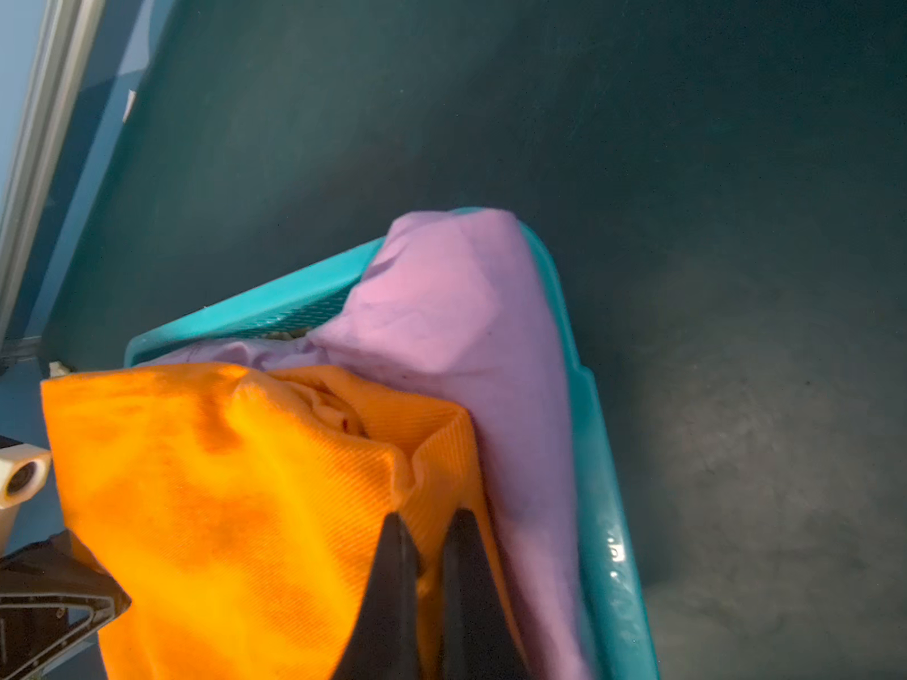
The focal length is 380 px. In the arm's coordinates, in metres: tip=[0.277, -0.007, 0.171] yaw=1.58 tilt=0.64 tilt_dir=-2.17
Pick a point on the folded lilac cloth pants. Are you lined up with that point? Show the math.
Folded lilac cloth pants: at (457, 306)
Going straight down, the gripper lands at: (554, 391)
Offset right in the image ≈ -0.005 m
Offset up in the image ≈ 0.054 m
Image right, in the arm's axes = (cos(yaw), sin(yaw)) = (cos(1.58), sin(1.58)) = (-0.009, 1.000)
Image up, in the arm's axes = (-sin(yaw), cos(yaw)) = (-1.000, -0.009)
Move = offset right × image right + offset up × image up = -0.005 × (-0.009, 1.000) + 0.054 × (-1.000, -0.009) = (-0.054, -0.005) m
New position = tip + move = (0.277, -0.007) + (-0.054, -0.005) = (0.223, -0.012) m
Distance to move = √((-0.054)² + (-0.005)²) = 0.054 m
Lined up (within 0.02 m)? 0.054 ≥ 0.02, so no
